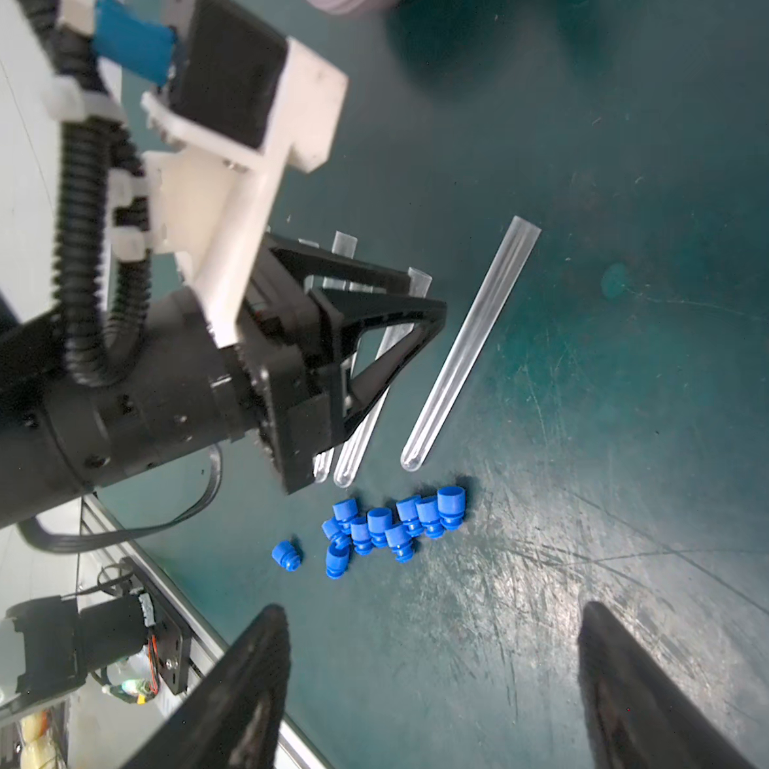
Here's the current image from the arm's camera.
gripper-frame vertical shift to the test tube @ (522, 233) (cm)	5 up
the blue stopper @ (286, 555) distance (gripper tips) (cm)	29
remaining stroke from the fingertips to the test tube @ (522, 233) (cm)	19
